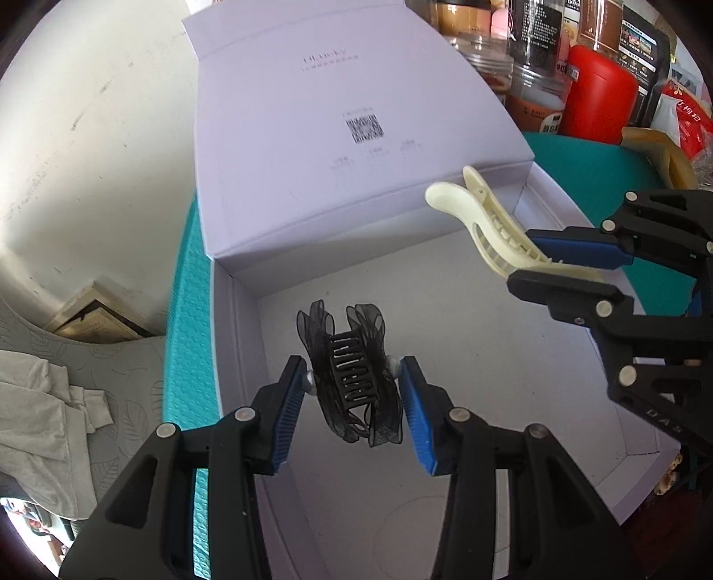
Query: Tell me the distance from the viewpoint to the spot at (566, 321). [cm] Tell me briefly.
Result: 8.8 cm.
Query: For this image, determine the depth of the spot at (336, 125). [cm] Answer in a sentence.
Result: It's about 15.0 cm away.
Query: How far into the scene is the spot at (507, 342), counting from the camera, in cm? Tell me briefly.
Result: 15.1 cm, roughly.
Query: At what distance from the camera does the spot at (398, 244) appear, in cm? Tell me briefly.
Result: About 18.7 cm from the camera.
Query: The spot at (302, 314) or the spot at (488, 296), which one's closer? Answer in a sentence.
Result: The spot at (302, 314) is nearer.
Query: Please report the distance between the lens and the spot at (481, 110). [cm] Tell me briefly.
Result: Roughly 14.9 cm from the viewpoint.
Query: Please determine how far apart the spot at (302, 314) and the spot at (336, 125) are. [cm] Tell me briefly.
Result: 11.7 cm or so.
